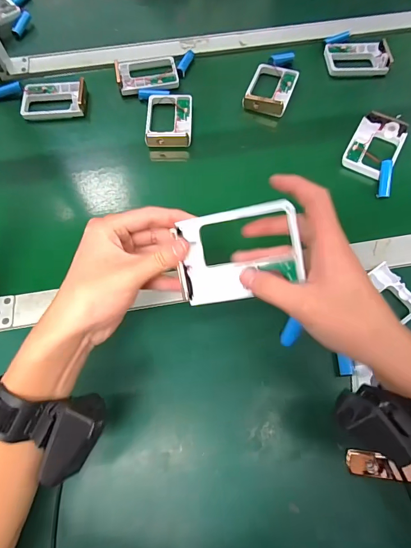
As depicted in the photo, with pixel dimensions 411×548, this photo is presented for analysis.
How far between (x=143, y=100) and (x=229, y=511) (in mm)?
571

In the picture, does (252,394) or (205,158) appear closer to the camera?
(252,394)

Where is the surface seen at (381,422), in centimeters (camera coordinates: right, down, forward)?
(12.5, 10.5, 24.8)

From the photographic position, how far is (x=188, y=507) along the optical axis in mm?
337

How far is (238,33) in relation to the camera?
0.632 m

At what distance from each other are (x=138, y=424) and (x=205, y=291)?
17.4 cm

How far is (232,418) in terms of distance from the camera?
14.59 inches

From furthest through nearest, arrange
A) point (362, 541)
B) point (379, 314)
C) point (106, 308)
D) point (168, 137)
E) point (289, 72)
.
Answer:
point (289, 72) → point (168, 137) → point (362, 541) → point (106, 308) → point (379, 314)

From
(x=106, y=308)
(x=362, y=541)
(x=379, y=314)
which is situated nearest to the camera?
(x=379, y=314)

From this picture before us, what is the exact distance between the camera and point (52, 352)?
0.250 meters

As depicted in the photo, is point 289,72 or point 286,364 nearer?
point 286,364

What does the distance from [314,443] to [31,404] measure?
0.270m

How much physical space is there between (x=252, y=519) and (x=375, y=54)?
71.7 cm

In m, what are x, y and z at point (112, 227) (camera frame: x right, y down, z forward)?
(-0.073, -0.037, 0.273)

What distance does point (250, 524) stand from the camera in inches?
13.16

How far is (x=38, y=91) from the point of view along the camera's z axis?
1.863ft

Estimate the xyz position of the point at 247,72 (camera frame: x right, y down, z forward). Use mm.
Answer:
(70, -336, 582)

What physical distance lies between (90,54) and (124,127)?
15.8 cm

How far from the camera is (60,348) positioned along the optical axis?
0.252 metres

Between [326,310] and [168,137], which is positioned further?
[168,137]

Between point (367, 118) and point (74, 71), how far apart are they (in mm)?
482

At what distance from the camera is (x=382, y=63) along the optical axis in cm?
58.7

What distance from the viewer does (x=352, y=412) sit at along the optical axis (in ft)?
0.814
